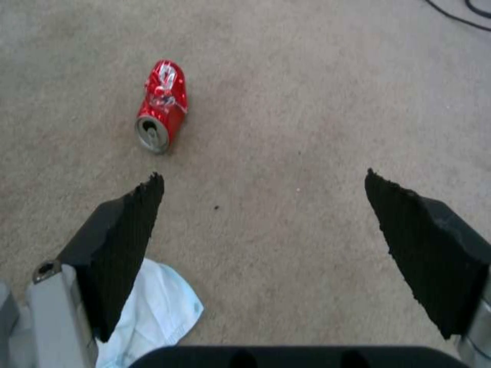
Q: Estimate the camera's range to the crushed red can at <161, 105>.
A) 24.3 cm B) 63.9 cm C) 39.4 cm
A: C) 39.4 cm
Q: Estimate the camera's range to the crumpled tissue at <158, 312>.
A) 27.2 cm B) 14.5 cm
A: A) 27.2 cm
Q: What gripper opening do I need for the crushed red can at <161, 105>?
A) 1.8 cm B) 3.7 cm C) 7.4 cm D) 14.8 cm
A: C) 7.4 cm
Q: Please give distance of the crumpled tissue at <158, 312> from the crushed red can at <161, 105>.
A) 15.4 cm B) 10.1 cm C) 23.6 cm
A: C) 23.6 cm
